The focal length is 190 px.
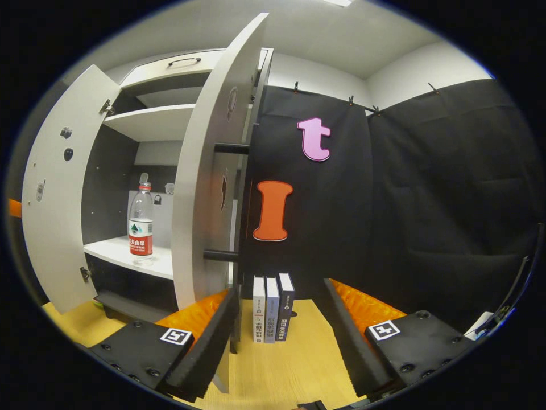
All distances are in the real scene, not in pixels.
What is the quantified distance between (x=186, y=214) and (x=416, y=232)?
929 mm

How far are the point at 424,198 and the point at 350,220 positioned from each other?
17.13 inches

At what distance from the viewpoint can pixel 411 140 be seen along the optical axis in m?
0.700

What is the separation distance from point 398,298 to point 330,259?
18.42 inches

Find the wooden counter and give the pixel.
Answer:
(296, 370)

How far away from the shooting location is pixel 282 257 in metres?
0.879

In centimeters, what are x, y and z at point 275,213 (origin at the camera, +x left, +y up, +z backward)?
(-1.2, -4.4, -85.5)

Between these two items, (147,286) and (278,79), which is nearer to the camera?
(147,286)

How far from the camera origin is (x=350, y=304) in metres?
0.096

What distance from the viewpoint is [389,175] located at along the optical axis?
2.790ft

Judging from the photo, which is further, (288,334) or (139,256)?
(288,334)

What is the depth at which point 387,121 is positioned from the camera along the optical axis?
0.854 metres

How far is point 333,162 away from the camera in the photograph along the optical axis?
0.942 meters

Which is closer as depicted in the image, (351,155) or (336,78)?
(351,155)

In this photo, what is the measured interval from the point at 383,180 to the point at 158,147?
1151mm

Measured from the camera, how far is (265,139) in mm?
893

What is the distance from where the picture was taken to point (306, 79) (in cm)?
111.5

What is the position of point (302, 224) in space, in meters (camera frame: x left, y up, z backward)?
(-0.150, -0.108, -0.900)
